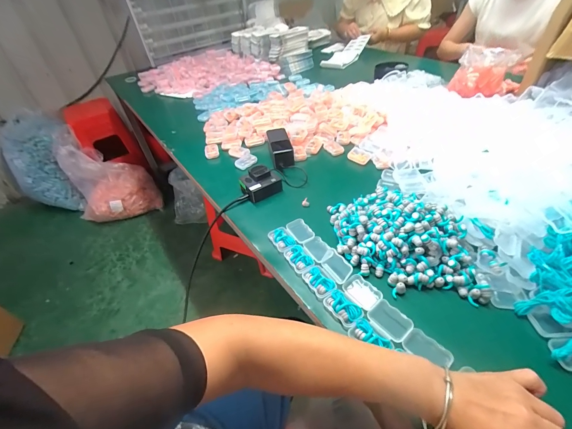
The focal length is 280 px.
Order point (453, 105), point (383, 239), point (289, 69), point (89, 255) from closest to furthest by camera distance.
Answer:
1. point (383, 239)
2. point (453, 105)
3. point (289, 69)
4. point (89, 255)

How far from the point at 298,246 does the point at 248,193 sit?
196mm

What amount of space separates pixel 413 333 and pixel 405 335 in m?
0.014

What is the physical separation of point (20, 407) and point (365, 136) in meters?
0.764

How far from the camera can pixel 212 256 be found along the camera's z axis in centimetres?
149.4

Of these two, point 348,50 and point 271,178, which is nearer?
point 271,178

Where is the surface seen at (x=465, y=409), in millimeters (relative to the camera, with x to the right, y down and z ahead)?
(164, 178, 257)

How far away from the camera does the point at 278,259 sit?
501 millimetres

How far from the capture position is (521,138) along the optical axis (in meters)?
0.582

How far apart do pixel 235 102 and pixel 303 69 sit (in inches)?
15.95

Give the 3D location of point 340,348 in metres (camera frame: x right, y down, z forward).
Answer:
(0.056, 0.137, 0.287)

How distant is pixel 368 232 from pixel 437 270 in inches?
4.67

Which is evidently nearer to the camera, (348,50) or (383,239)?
(383,239)

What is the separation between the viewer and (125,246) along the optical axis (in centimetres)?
165.5

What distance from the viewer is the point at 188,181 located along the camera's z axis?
186.6 cm

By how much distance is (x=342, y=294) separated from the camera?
42.6cm

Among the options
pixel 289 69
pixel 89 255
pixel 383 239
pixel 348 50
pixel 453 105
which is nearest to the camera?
pixel 383 239

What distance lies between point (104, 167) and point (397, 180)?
190.6 cm

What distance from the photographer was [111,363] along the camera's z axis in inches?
8.28

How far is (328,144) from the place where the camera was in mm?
771

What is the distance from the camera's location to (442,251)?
445 mm

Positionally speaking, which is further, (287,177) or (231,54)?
(231,54)

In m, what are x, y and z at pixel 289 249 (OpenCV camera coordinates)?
(0.006, 0.063, 0.502)
